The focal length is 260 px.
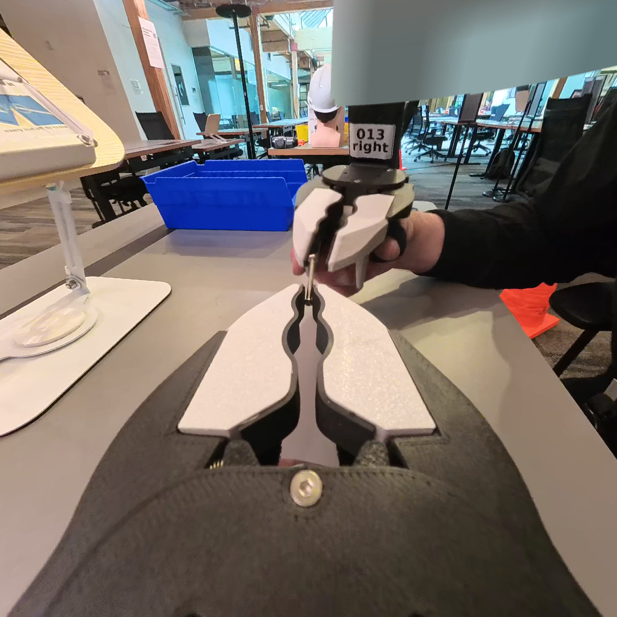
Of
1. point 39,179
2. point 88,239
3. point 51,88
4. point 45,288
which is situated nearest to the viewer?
point 39,179

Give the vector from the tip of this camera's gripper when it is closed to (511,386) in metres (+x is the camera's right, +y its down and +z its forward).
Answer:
(0.175, 0.077, 0.081)

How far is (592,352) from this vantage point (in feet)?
4.07

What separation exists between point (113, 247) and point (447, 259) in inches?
22.24

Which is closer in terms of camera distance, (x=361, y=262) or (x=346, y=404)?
(x=346, y=404)

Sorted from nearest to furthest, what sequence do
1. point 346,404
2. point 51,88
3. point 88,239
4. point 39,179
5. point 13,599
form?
1. point 346,404
2. point 13,599
3. point 39,179
4. point 51,88
5. point 88,239

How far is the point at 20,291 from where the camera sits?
0.37 m

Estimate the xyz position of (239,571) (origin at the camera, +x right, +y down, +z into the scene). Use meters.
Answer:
(-0.011, 0.040, 0.040)

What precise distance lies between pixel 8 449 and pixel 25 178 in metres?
0.22

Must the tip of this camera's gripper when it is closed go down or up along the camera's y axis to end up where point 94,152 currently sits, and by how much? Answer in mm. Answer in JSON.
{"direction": "up", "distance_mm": 150}

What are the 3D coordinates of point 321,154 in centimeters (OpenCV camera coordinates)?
(8.1, -93.7, 157.8)

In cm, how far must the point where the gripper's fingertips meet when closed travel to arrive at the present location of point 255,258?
31.3

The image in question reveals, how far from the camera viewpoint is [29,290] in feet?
1.22

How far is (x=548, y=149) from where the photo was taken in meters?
2.02

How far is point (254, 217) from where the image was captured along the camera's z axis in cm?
51.1

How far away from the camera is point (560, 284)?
142.2 cm

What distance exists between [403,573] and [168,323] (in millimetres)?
320

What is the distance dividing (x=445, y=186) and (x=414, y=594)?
4.56 m

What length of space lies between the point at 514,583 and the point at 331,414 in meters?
0.04

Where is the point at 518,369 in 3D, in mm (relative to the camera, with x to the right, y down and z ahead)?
(192, 56, 237)

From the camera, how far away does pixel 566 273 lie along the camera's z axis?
34.7cm

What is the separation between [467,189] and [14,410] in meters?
4.54

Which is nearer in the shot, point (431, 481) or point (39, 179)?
point (431, 481)

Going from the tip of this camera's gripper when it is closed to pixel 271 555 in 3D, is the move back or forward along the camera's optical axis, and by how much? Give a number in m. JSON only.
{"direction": "back", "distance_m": 0.102}

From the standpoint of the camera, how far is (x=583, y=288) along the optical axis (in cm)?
34.4

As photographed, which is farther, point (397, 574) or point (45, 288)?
point (45, 288)

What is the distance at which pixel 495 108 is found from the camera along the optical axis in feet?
14.00
